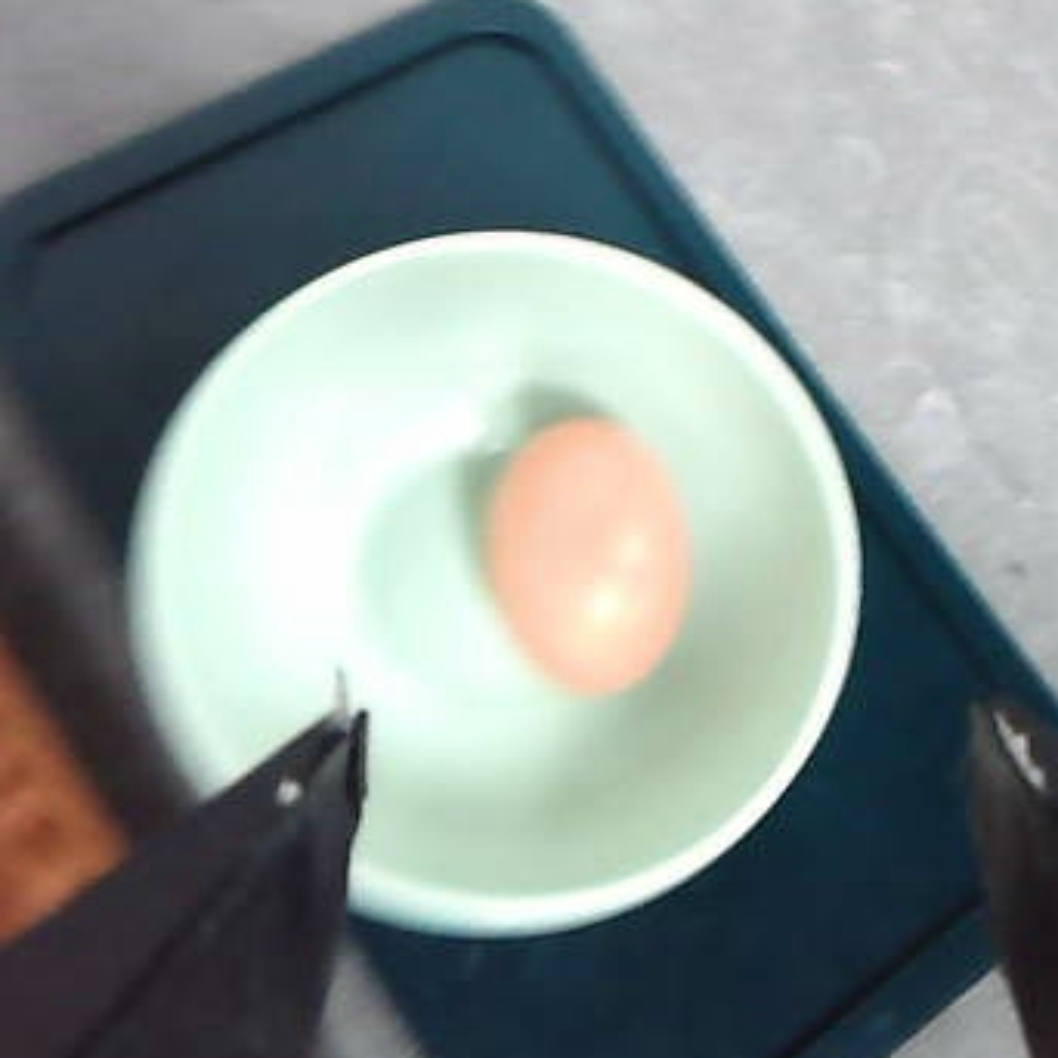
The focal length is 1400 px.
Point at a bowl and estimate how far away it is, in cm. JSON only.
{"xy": [304, 552], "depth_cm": 30.2}
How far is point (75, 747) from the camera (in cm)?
30.2
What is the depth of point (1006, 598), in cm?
35.2
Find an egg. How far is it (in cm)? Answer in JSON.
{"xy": [586, 518], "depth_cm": 30.0}
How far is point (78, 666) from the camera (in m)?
0.308
